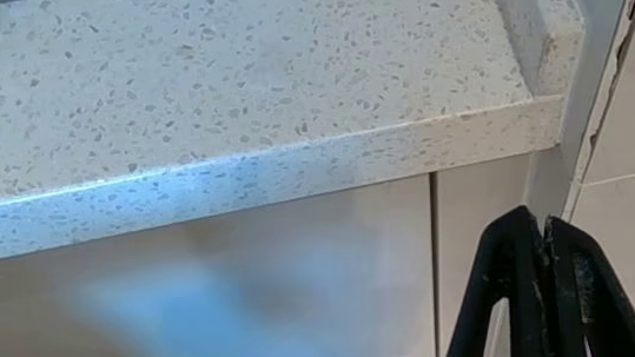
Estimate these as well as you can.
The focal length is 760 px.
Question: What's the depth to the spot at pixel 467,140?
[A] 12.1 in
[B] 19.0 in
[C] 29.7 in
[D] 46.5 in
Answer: A

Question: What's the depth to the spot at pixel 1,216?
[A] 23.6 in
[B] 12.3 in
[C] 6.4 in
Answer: B

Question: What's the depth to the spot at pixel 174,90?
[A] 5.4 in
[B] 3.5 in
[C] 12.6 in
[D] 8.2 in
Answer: C

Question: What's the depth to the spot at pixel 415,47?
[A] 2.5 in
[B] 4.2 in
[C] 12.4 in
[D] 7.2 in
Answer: C

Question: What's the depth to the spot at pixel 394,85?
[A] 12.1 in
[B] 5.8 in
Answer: A

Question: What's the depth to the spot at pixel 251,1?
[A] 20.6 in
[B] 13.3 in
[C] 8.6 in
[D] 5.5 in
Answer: B

